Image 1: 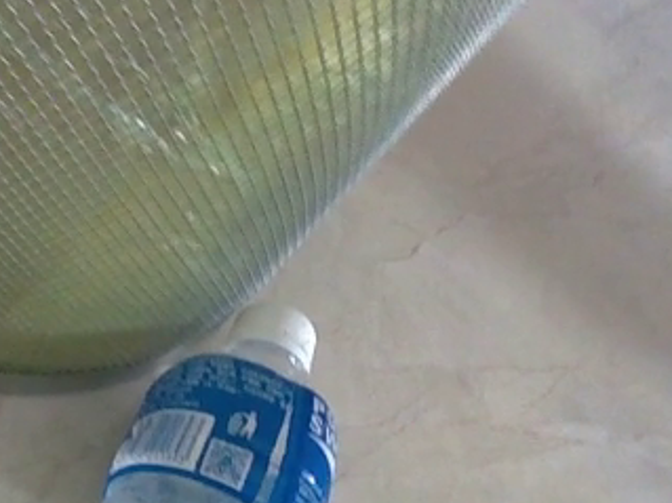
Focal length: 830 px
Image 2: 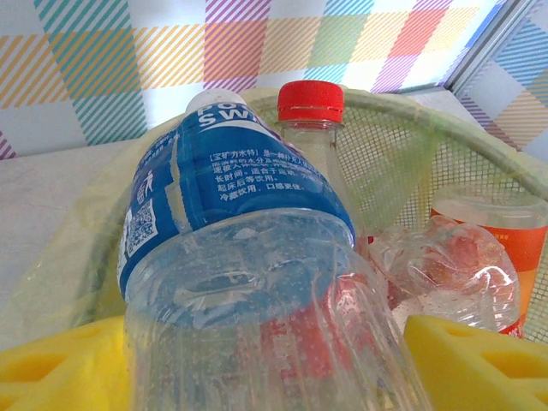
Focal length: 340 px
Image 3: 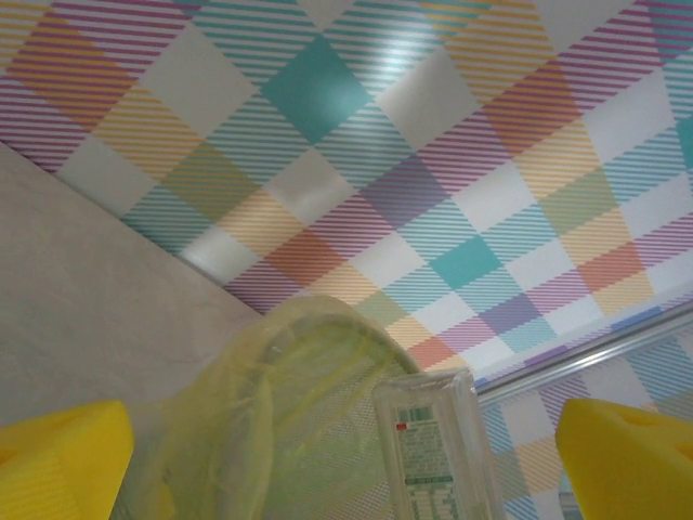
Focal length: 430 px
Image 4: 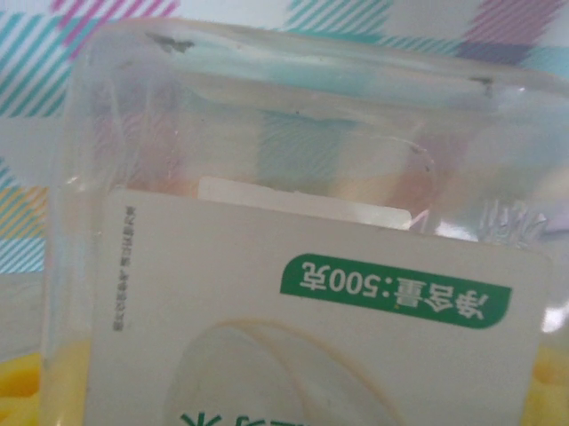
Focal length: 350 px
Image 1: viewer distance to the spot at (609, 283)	421 millimetres
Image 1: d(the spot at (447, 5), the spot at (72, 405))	179 millimetres
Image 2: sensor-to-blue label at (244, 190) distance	84 millimetres
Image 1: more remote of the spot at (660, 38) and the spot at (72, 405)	The spot at (660, 38)
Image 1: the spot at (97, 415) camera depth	268 millimetres
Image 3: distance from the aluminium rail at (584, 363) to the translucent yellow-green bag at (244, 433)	865 millimetres
